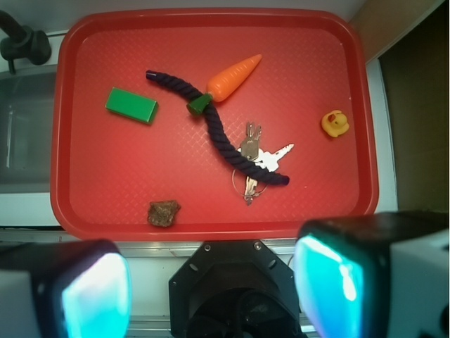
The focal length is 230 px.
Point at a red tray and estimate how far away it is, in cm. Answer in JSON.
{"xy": [210, 21], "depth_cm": 30.2}
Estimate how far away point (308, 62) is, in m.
0.306
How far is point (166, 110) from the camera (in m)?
0.296
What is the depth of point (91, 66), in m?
0.299
